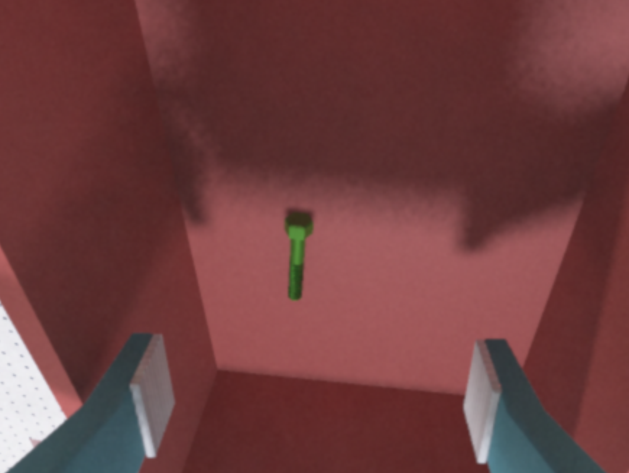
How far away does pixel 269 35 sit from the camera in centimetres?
13.3

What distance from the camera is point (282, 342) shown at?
207 millimetres

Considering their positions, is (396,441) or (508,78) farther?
(396,441)

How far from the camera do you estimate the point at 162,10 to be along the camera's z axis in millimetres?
134

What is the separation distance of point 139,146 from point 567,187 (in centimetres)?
11.5

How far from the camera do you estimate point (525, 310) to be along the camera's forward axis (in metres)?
0.178

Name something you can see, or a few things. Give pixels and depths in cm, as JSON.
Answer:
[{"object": "bin", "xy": [409, 187], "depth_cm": 15.4}, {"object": "bolt", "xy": [298, 233], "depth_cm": 16.1}]

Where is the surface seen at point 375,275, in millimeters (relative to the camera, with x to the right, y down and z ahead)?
(20, 13, 178)

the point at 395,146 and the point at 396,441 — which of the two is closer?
the point at 395,146

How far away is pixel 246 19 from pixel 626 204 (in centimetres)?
9.9

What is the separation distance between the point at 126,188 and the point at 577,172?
0.385 ft

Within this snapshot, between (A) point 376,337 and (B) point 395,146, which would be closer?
(B) point 395,146

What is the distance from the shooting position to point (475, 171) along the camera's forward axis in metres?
0.148

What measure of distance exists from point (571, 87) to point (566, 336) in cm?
6.9

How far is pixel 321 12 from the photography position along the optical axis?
128 mm

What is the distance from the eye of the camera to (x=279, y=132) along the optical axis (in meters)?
0.150

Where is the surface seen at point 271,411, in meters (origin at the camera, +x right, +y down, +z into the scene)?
(-0.017, 0.067, 0.208)

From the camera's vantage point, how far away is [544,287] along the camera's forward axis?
0.558 ft
